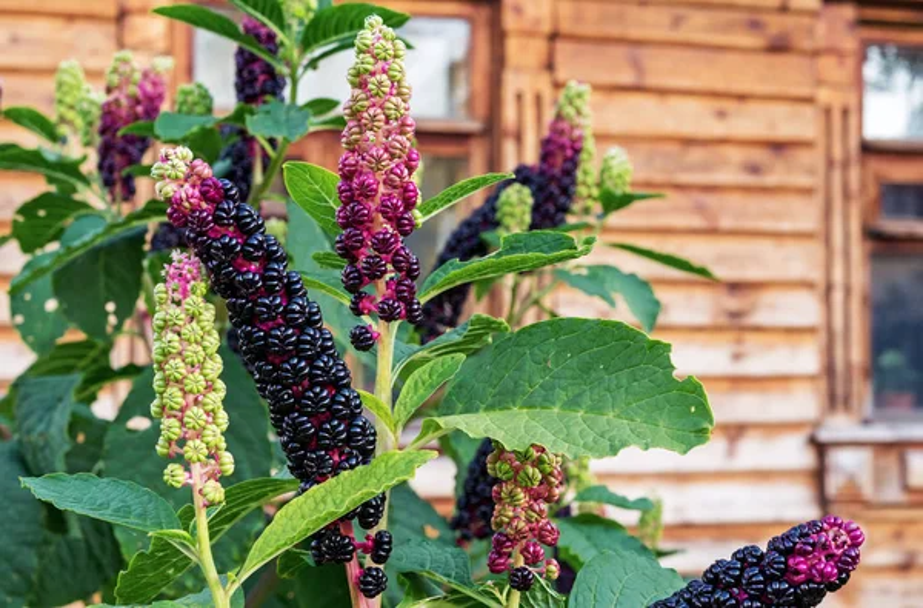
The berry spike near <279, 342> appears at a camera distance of 21 in.
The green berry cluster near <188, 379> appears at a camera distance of 20 in.
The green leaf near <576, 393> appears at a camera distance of 22 in.
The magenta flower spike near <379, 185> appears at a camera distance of 22 in.
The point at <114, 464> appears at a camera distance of 32 in.
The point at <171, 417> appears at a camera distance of 20 in.
